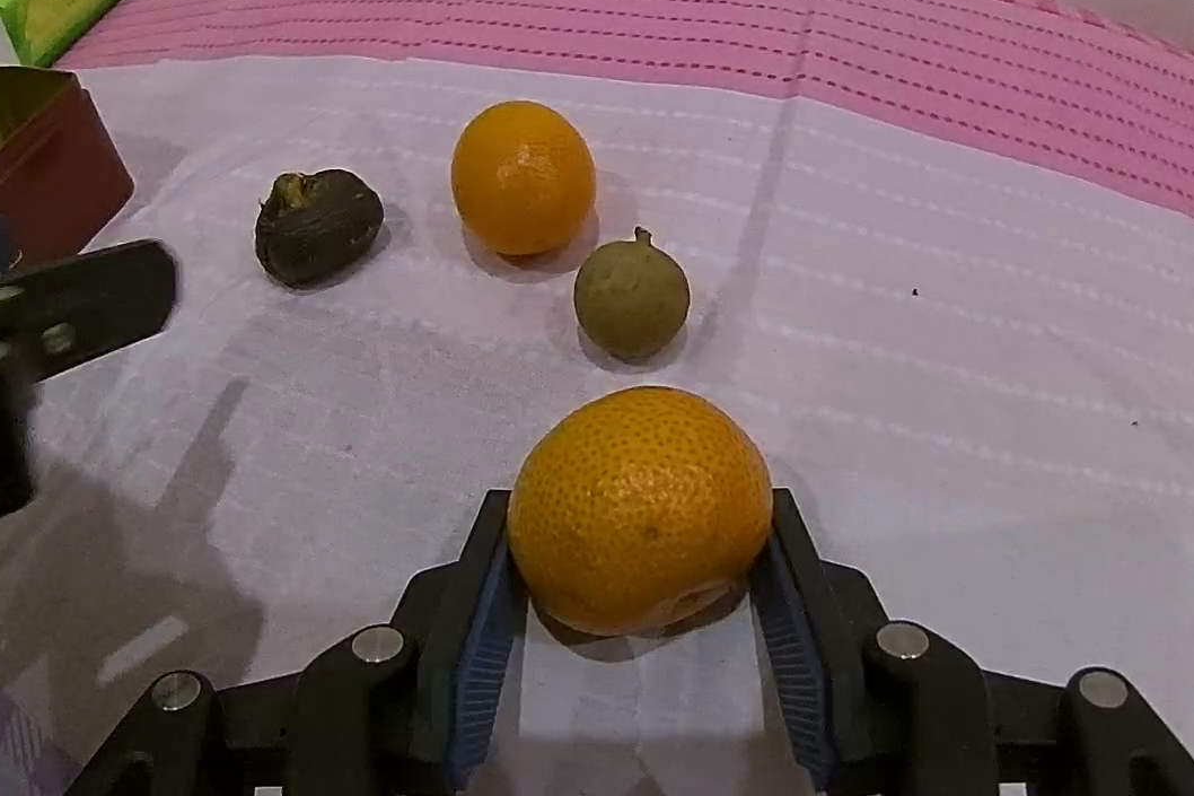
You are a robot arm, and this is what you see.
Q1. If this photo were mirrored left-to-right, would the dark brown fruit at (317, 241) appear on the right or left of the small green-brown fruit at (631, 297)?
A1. right

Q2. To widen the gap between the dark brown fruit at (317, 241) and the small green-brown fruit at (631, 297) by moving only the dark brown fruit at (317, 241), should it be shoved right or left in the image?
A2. left

